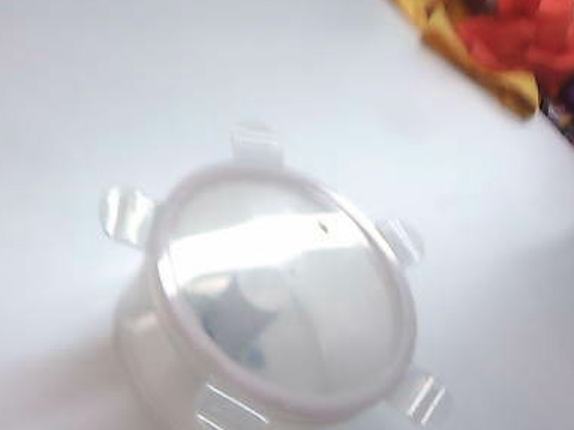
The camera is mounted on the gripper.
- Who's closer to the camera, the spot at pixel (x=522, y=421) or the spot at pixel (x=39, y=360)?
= spot at pixel (x=39, y=360)
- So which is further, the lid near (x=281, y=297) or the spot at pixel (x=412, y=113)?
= spot at pixel (x=412, y=113)
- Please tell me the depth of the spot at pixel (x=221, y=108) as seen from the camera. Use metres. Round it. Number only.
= 0.56
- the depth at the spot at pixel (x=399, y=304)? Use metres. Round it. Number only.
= 0.39
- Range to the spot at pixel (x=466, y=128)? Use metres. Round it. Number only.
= 0.76
